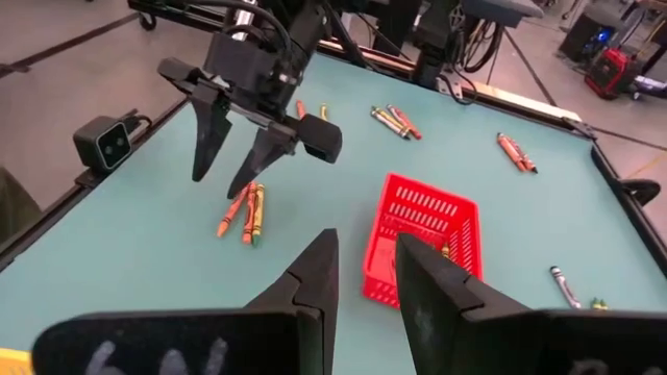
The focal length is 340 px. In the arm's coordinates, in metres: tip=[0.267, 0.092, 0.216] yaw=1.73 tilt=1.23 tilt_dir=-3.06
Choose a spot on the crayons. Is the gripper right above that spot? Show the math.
Crayons: at (249, 213)
Going straight down, the gripper lands: below the image
Gap right in the image ≈ -0.072 m
Gap up in the image ≈ 0.202 m
Image right, in the arm's axes = (cos(yaw), sin(yaw)) = (cos(1.73), sin(1.73)) = (-0.159, 0.987)
Image up, in the arm's axes = (-sin(yaw), cos(yaw)) = (-0.987, -0.159)
Move = gap right × image right + gap up × image up = -0.072 × (-0.159, 0.987) + 0.202 × (-0.987, -0.159) = (-0.188, -0.103) m
New position = tip + move = (0.267, 0.092) + (-0.188, -0.103) = (0.079, -0.011) m
Length of the move = √((-0.188)² + (-0.103)²) = 0.214 m
Lined up (within 0.02 m)? 0.214 ≥ 0.02, so no
